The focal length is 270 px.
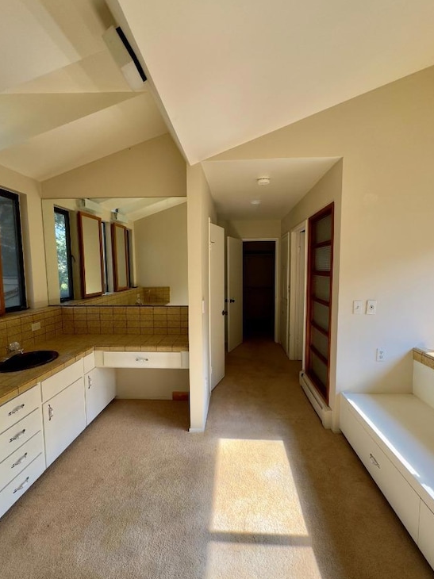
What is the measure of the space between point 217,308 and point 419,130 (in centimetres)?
246

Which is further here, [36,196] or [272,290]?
[272,290]

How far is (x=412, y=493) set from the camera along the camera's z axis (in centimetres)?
136

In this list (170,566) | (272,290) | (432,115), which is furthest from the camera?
(272,290)

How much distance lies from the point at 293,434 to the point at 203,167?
241 cm

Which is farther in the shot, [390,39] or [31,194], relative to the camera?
[31,194]

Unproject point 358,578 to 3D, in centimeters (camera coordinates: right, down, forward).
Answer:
(66, 135, 123)

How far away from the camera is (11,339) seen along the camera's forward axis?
2285 millimetres

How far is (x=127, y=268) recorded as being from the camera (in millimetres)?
3060

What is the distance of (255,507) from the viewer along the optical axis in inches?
63.6

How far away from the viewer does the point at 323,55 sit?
1.36 metres

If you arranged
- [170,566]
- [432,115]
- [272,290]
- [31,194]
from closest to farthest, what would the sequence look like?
[170,566] → [432,115] → [31,194] → [272,290]

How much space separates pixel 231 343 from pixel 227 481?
2.79 meters

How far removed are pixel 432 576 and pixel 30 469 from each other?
226cm

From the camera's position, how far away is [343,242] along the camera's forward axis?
2145 mm

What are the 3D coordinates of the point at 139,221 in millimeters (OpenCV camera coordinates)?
(-849, -745, 3007)

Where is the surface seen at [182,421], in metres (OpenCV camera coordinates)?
(-0.32, 1.24, 2.54)

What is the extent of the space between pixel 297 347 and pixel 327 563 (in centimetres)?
299

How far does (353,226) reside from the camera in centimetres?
213

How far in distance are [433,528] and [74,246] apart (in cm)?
344

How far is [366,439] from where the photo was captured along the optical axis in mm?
1854

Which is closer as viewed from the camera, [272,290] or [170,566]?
[170,566]

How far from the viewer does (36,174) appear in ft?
8.55
